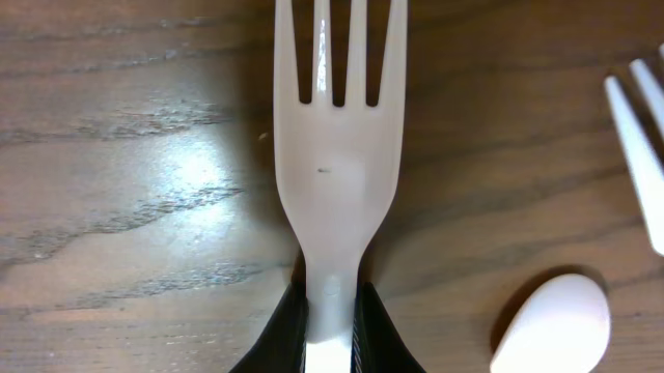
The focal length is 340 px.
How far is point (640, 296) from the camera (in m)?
0.103
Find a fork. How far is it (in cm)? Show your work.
Position in the image: (337, 143)
Opposite edges: (277, 183), (395, 187)
Apparent size = sqrt((395 - 277)**2 + (187 - 183)**2) = 118 px
Real size ~ 2.6 cm
Distance from the camera = focal length * real size / apparent size = 340 * 2.6 / 118 = 7.5 cm
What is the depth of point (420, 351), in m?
0.116
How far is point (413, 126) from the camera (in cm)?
7.1
